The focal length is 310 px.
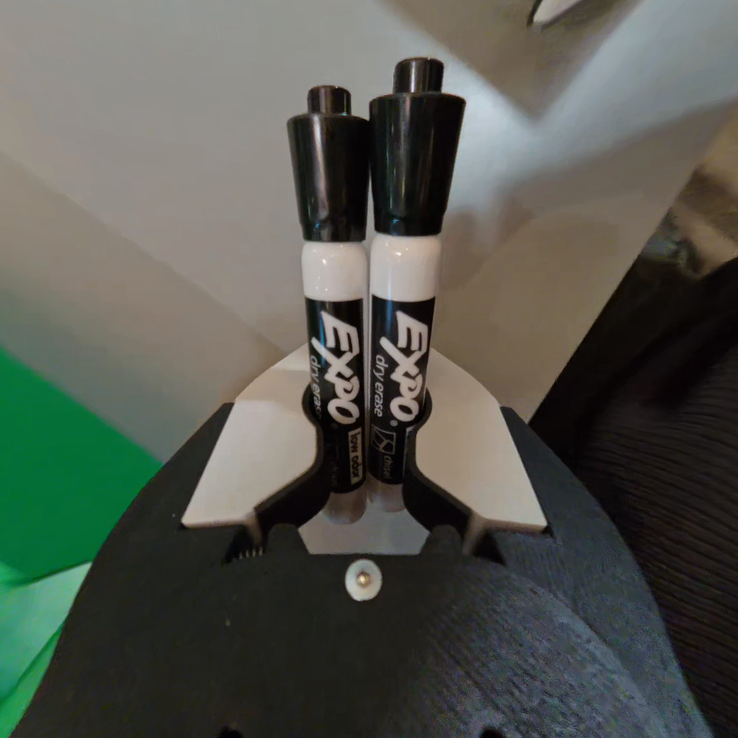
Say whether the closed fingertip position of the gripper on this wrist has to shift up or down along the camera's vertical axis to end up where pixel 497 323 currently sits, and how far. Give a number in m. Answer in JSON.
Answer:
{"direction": "up", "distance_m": 0.019}

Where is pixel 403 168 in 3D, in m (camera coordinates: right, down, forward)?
(0.007, -0.039, 0.060)

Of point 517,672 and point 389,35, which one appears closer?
point 517,672

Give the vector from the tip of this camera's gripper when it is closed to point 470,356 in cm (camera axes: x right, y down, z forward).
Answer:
(6.3, 0.1, 4.3)

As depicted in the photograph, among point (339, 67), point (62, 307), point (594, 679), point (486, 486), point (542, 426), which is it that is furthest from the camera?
point (542, 426)

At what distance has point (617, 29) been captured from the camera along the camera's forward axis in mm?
211

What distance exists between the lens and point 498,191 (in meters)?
0.197

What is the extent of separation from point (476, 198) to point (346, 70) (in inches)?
4.59

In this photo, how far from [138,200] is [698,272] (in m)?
1.415

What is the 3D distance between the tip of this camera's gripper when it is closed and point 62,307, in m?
0.176

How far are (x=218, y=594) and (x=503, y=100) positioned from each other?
0.284 metres

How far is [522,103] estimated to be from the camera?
20.3cm

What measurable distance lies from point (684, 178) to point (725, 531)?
216 mm

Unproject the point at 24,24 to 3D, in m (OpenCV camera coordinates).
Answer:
(-0.206, -0.206, 0.186)

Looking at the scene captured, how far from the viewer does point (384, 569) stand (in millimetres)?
52

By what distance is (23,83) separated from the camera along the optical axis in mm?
183

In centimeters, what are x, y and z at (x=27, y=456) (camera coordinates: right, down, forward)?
(-11.5, 2.9, 10.4)

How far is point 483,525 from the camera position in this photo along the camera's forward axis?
0.062 metres

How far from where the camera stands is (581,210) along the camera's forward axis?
0.199 meters

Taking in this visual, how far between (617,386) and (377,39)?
29.0 cm

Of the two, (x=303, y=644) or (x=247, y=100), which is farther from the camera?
(x=247, y=100)

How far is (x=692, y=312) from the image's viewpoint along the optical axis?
25.0cm

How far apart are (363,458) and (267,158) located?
0.191m

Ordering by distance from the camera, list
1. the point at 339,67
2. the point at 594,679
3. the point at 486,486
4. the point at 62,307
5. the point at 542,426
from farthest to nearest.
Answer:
1. the point at 542,426
2. the point at 339,67
3. the point at 62,307
4. the point at 486,486
5. the point at 594,679

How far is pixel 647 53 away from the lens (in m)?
0.211

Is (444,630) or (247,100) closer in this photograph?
(444,630)

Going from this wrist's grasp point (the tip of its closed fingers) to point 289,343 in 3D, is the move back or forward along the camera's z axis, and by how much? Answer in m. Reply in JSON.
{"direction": "forward", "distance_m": 0.037}
